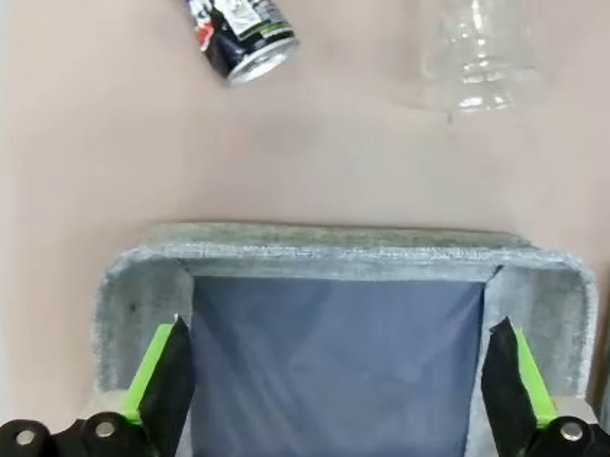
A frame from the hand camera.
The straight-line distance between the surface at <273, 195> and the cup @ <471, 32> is 7.3in.
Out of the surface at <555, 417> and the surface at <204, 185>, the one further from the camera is the surface at <204, 185>.
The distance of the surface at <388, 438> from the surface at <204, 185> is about 8.8in.
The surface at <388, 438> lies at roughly 14.3in from the camera.
